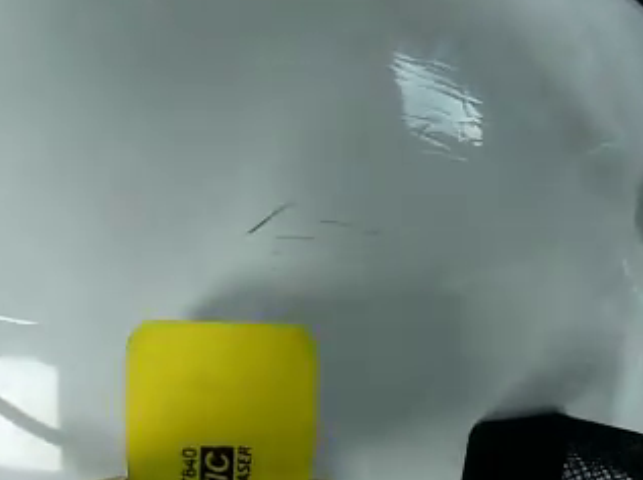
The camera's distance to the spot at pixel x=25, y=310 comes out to five inches.
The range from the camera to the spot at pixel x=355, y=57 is eight inches.
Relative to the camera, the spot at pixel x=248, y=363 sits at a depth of four inches.
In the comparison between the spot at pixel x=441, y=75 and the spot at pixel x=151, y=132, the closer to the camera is the spot at pixel x=151, y=132.
